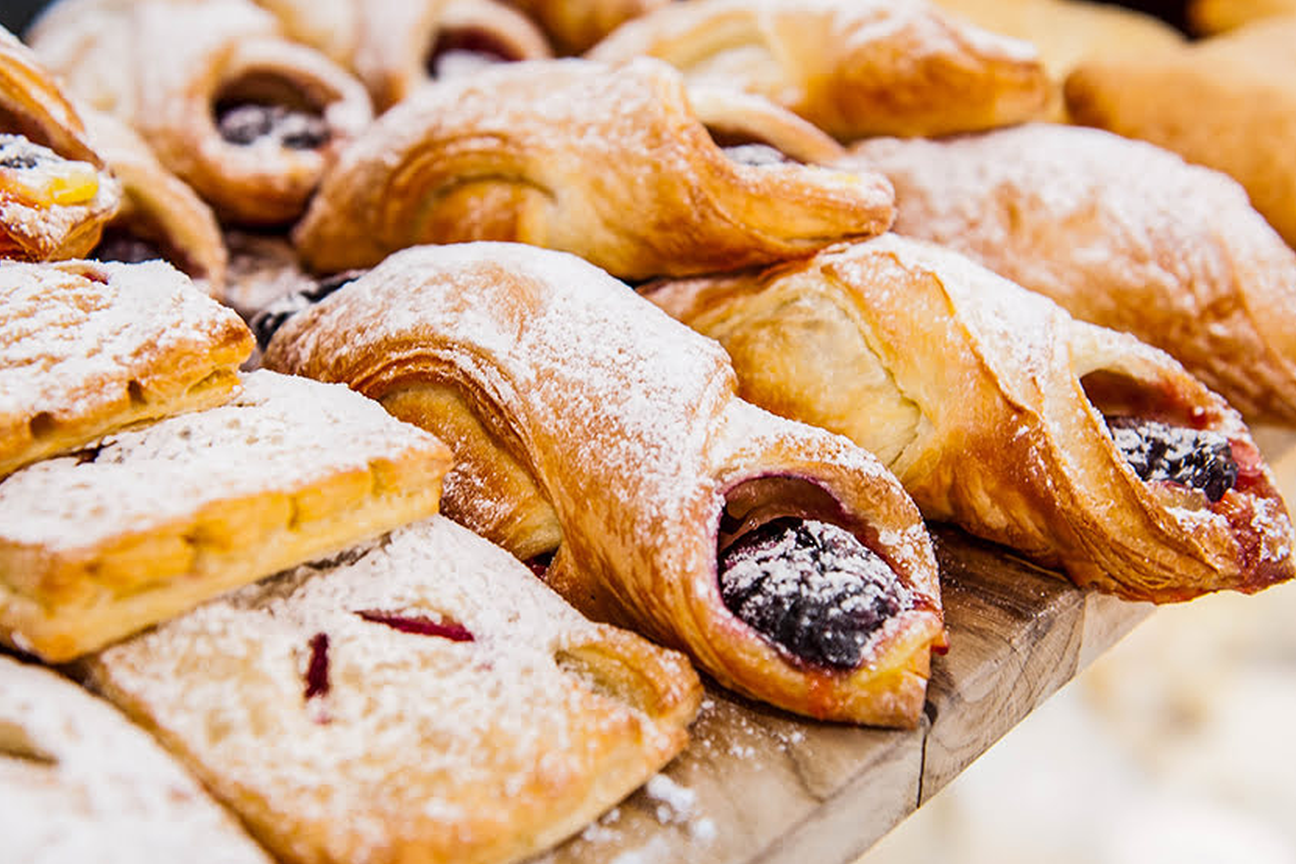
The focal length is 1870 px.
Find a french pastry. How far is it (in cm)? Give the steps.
Position in the image: (641, 474)
Edge pixels: (350, 284), (927, 666)
Size in pixels = √((927 − 350)² + (666 − 284)²) = 692 px
Real size ≈ 12.0 cm
Depth = focal length × real size ÷ size in pixels = 1870 × 12.0 ÷ 692 = 32.4 cm
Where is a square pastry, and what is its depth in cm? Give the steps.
Position in the image: (403, 719)
Edge pixels: (83, 676), (683, 725)
Size in pixels = √((683 − 83)² + (725 − 676)²) = 602 px
Real size ≈ 9.2 cm
Depth = focal length × real size ÷ size in pixels = 1870 × 9.2 ÷ 602 = 28.6 cm
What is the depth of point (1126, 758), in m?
0.439
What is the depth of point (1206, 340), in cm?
39.3
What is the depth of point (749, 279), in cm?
37.8
